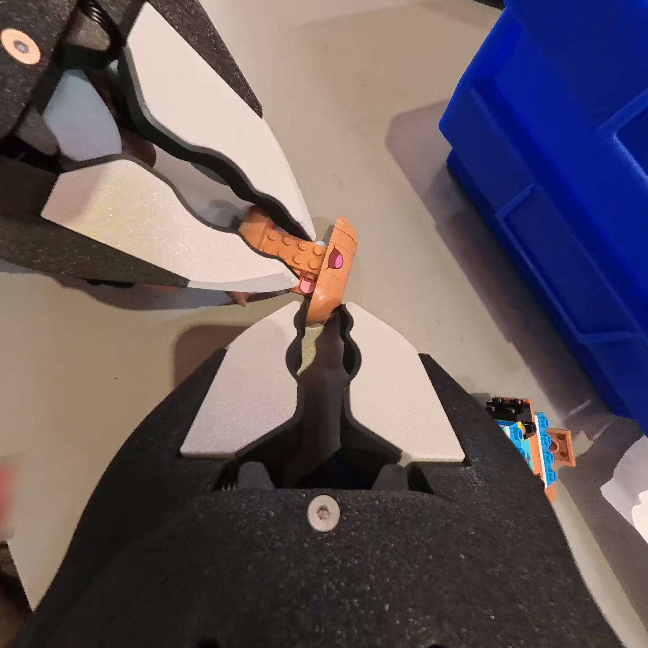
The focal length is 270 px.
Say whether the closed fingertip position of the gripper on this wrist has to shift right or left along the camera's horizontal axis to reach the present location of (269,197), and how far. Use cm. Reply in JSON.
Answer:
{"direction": "left", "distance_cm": 2.2}

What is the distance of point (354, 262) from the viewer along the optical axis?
6.31 inches

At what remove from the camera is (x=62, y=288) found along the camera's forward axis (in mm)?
137

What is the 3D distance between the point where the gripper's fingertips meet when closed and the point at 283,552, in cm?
11.0

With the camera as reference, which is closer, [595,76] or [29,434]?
[595,76]

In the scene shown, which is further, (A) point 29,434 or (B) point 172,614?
(A) point 29,434

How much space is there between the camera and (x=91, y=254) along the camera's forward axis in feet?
0.264

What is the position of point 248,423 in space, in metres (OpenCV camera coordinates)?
(-0.019, 0.026, 0.070)

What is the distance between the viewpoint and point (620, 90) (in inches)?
3.39

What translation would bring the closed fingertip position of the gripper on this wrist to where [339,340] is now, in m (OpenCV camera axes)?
(0.009, 0.018, 0.005)

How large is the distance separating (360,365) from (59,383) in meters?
0.142

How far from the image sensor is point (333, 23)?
0.197m

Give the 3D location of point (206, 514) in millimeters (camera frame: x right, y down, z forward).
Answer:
(-21, 34, 49)

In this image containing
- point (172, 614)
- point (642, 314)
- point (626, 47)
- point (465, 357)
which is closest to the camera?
point (172, 614)

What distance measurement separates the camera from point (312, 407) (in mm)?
140

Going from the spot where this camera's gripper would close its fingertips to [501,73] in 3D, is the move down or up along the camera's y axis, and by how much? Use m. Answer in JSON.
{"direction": "up", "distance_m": 0.105}

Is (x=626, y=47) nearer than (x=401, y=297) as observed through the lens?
Yes

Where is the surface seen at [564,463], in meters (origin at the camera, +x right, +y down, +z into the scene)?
(0.115, 0.067, 0.131)

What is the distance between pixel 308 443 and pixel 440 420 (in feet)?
0.269

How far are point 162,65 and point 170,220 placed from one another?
4.4 cm

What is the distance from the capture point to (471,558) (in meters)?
0.045

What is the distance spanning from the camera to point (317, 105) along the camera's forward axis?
0.180 metres

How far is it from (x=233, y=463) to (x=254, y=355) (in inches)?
1.46

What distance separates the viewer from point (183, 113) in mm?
87

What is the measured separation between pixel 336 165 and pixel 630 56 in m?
0.125

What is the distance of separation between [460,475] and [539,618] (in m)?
0.023

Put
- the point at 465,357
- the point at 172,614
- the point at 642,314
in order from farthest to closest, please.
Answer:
1. the point at 465,357
2. the point at 642,314
3. the point at 172,614
